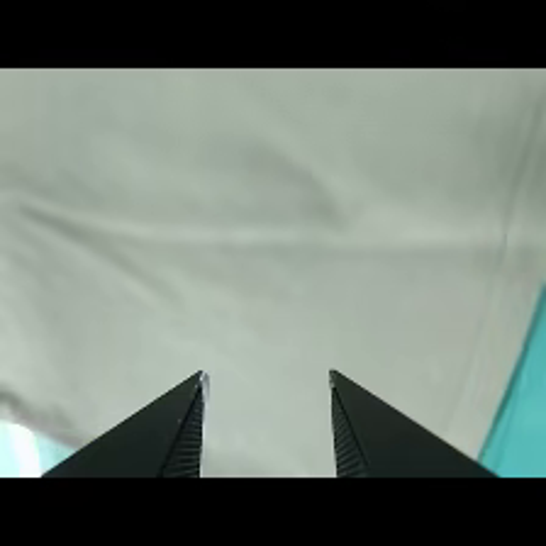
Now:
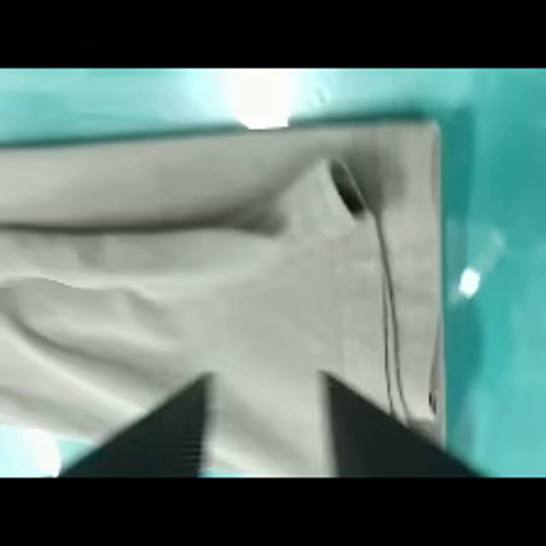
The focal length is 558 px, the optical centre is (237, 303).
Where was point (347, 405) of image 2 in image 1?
on the gripper
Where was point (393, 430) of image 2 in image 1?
on the gripper
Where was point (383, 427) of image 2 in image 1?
on the gripper
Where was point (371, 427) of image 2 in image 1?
on the gripper
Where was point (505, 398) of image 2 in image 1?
out of view
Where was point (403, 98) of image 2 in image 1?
out of view
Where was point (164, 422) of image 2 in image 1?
on the gripper
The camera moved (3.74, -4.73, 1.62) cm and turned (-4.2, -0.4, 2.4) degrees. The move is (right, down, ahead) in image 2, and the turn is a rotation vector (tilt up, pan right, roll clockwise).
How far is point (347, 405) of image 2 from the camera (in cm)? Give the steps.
Match in image 1: it moves with the camera, so can't triangulate
Depth by eye ≈ 13.7 cm
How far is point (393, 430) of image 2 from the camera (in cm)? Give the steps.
Match in image 1: it moves with the camera, so can't triangulate
Depth by eye ≈ 12.2 cm
